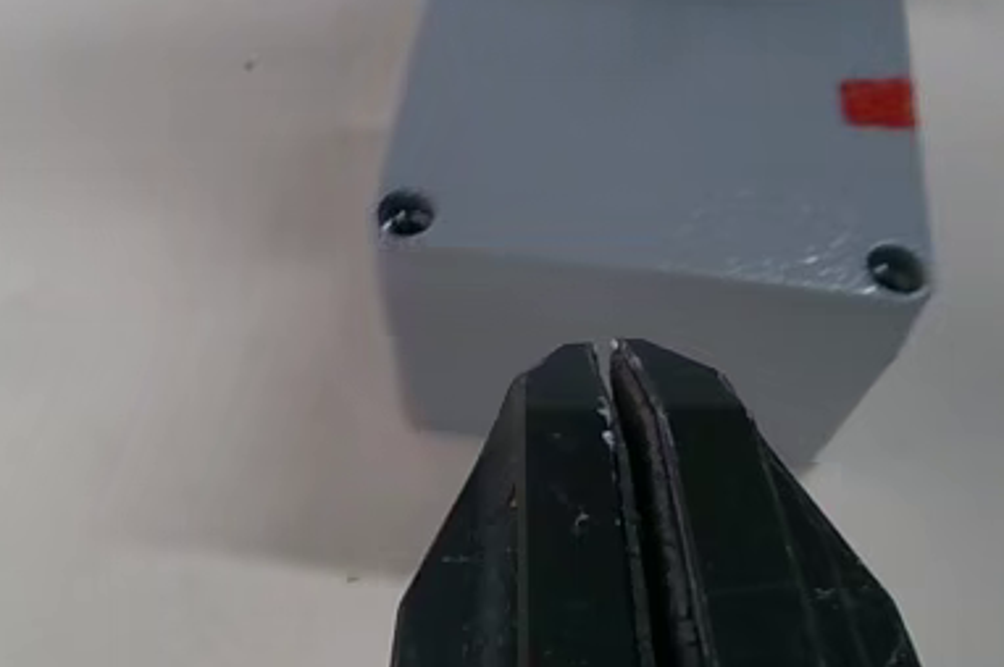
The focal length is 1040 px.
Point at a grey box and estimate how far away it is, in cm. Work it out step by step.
Location: (653, 135)
Edge pixels: (391, 141), (920, 193)
Apparent size = √((920 − 391)² + (193 − 141)²) = 532 px
Physical size ≈ 6.9 cm
Distance from the camera = focal length × physical size ÷ apparent size = 1040 × 6.9 ÷ 532 = 13.5 cm
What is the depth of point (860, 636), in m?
0.063
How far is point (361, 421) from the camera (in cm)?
17.2
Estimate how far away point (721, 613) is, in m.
0.061
